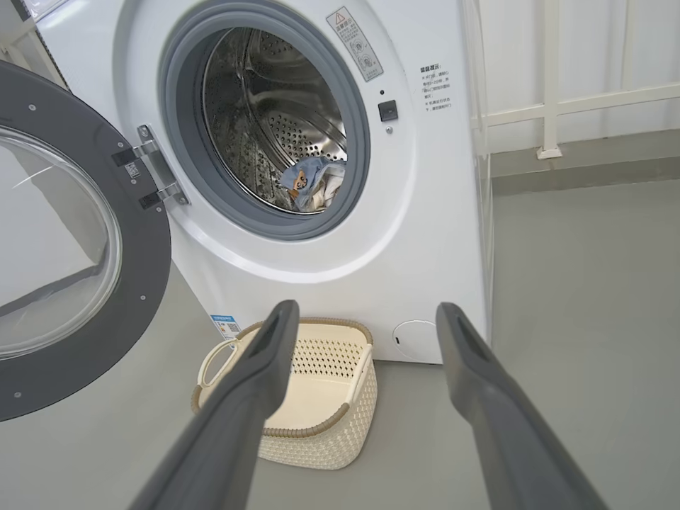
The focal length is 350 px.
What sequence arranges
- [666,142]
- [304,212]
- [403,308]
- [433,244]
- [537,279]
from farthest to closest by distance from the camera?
[666,142] → [537,279] → [304,212] → [403,308] → [433,244]

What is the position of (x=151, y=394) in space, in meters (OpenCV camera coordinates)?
(-0.419, 0.312, 0.781)

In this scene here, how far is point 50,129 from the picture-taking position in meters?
0.447

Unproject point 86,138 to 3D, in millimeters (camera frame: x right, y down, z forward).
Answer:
(-347, -159, 479)

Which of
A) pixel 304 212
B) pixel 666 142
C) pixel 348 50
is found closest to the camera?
pixel 348 50

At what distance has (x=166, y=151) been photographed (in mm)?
558

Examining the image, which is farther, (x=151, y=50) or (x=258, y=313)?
(x=258, y=313)

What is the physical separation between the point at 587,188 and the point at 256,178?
0.980 m

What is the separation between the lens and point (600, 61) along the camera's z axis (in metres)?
0.915

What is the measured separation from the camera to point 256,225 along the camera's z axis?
58.7cm

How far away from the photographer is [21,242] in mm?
428

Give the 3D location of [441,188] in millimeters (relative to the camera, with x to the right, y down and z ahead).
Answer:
(125, -81, 420)

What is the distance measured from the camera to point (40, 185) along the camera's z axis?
436 millimetres

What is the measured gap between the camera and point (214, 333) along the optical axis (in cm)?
91.5

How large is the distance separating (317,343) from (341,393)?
0.099 metres

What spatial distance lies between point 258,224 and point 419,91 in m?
0.334

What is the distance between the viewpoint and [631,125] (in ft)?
3.296

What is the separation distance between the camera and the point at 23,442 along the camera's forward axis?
2.508 ft

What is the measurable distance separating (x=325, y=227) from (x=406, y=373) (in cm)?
30.4

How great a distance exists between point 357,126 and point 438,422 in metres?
0.447

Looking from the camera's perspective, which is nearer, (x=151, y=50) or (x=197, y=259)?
(x=151, y=50)

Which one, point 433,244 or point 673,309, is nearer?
point 433,244

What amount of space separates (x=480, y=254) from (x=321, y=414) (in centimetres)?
39.2
